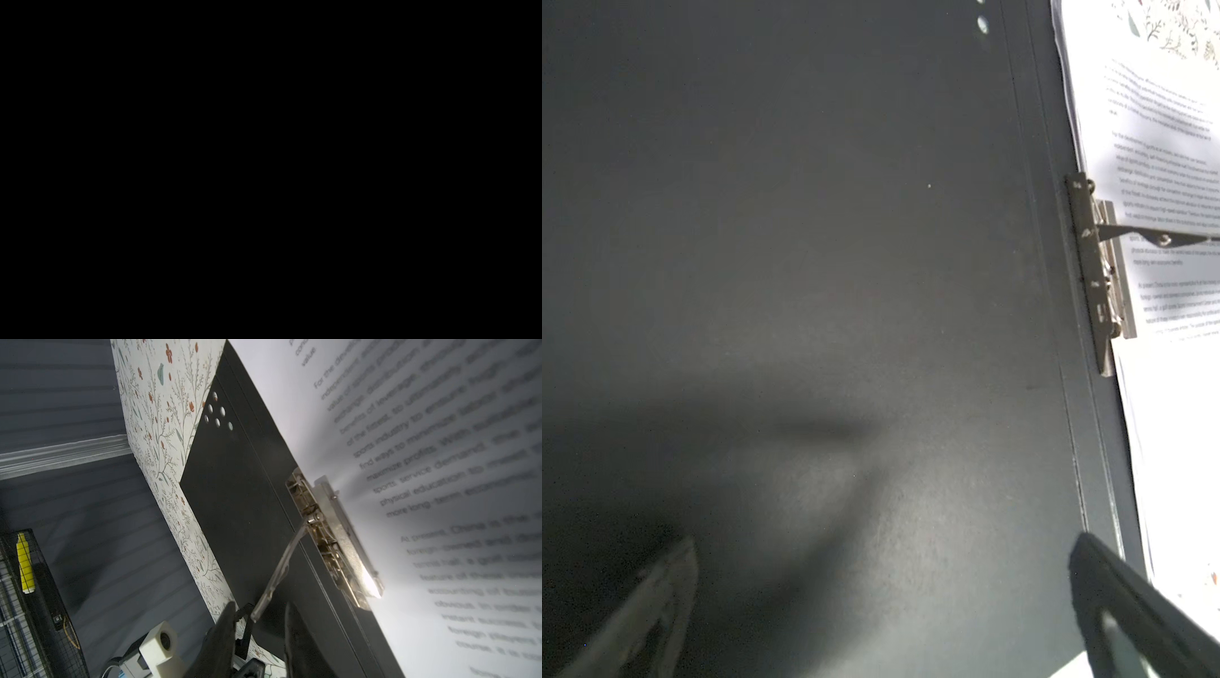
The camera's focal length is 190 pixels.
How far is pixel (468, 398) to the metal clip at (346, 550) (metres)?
0.083 m
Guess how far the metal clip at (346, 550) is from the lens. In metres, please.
0.119 m
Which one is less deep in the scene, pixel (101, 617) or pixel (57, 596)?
Pixel (57, 596)
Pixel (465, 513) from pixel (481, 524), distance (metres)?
0.006 m
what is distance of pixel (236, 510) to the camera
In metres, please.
0.217 m
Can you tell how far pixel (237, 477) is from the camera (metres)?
0.190 m
